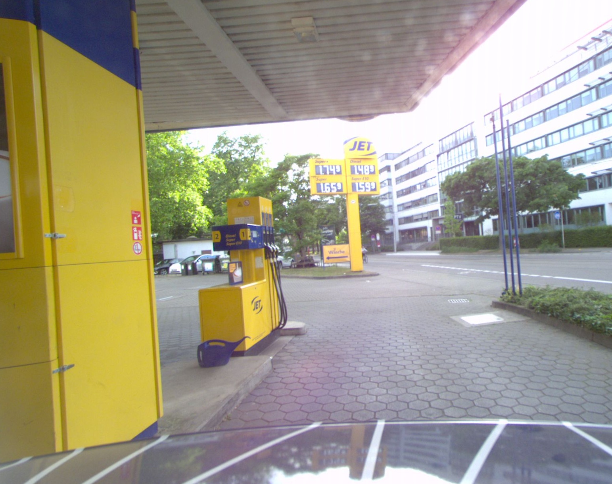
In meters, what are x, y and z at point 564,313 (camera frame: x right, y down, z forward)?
(4.22, 1.18, 5.14)

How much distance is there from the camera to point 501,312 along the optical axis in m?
7.23

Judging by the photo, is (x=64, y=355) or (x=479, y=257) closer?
(x=64, y=355)

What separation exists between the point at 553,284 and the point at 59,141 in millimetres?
13910

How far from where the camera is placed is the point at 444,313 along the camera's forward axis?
26.9 feet

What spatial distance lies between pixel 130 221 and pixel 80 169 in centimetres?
50

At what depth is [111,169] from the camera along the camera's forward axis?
2848 mm

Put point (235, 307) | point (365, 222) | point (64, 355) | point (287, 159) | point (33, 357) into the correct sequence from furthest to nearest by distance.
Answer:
point (365, 222)
point (287, 159)
point (235, 307)
point (64, 355)
point (33, 357)

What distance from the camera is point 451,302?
32.4 feet

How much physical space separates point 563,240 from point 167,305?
31403 mm

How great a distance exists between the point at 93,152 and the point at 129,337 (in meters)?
1.28

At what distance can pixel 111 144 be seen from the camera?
286 cm

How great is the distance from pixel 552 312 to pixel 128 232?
626 centimetres

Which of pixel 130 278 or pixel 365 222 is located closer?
pixel 130 278

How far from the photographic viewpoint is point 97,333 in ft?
8.59

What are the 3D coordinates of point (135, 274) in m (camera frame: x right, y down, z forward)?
(-1.15, 0.23, 2.88)

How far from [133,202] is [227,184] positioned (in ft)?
195

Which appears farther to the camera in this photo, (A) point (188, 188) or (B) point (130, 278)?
(A) point (188, 188)

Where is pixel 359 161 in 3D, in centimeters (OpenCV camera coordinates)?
(330, -468, 2080)

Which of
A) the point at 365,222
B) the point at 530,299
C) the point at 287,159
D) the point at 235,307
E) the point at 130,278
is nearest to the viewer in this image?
the point at 130,278

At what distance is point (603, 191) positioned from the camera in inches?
1245

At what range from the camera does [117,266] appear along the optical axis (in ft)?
9.27

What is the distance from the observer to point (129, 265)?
294 cm
